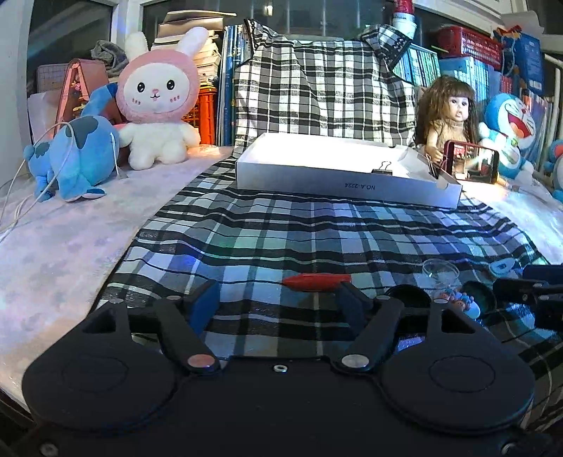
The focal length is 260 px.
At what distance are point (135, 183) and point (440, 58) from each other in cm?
88.3

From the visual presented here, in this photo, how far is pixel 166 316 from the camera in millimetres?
81

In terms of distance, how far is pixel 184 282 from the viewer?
17.0 centimetres

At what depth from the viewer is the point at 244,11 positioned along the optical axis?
26.57 inches

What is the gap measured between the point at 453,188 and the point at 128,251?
0.375 m

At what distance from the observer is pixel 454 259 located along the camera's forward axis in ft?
0.640

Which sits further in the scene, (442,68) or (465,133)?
(442,68)

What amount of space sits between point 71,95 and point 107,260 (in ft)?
1.425

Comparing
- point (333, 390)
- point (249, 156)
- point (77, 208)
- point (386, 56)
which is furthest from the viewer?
point (386, 56)

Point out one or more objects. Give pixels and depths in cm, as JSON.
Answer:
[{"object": "white box", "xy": [348, 182], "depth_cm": 30.3}, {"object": "pink rabbit plush", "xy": [156, 102], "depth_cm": 39.7}, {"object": "blue plush", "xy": [70, 158], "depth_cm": 29.6}]

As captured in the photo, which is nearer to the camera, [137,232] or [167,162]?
[137,232]

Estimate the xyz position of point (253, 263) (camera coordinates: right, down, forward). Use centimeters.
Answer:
(-2.0, 3.2, 19.6)

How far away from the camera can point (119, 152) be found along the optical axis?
43.3 cm

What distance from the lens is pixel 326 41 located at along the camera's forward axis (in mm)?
506

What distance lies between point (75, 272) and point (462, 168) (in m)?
0.626

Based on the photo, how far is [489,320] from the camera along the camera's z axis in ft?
0.432

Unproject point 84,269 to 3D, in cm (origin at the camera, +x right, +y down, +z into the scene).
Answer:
(-16.3, 4.1, 17.2)

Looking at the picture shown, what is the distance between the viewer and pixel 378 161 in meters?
0.476
